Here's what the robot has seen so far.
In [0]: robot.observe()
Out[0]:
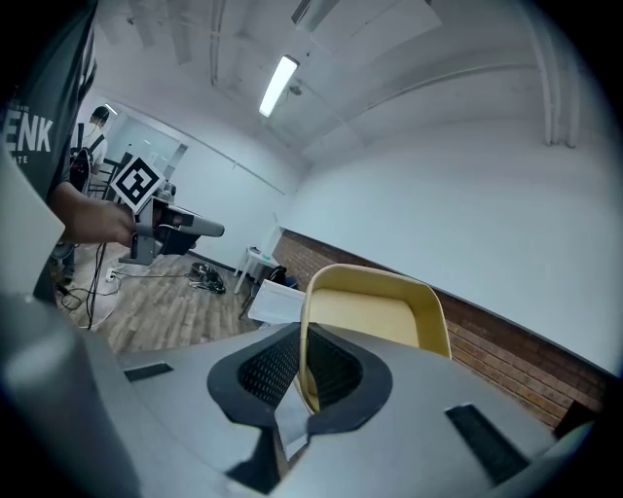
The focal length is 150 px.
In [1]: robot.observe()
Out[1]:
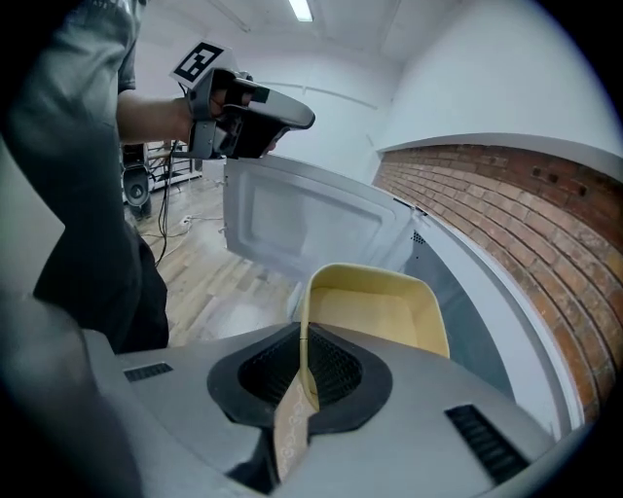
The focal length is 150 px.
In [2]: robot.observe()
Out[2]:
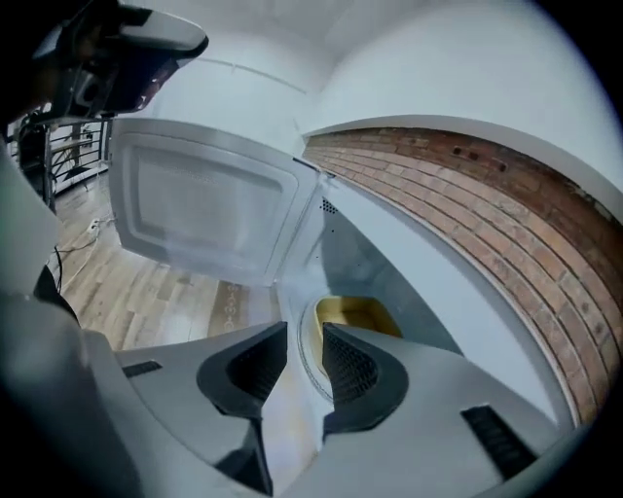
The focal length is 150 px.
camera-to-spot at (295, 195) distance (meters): 0.2
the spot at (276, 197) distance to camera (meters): 0.2
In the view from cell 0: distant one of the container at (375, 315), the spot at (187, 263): spot at (187, 263)
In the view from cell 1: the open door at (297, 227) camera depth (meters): 0.3
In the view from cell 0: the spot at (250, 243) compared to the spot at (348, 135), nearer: spot at (348, 135)
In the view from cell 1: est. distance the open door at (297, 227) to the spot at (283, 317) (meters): 1.0
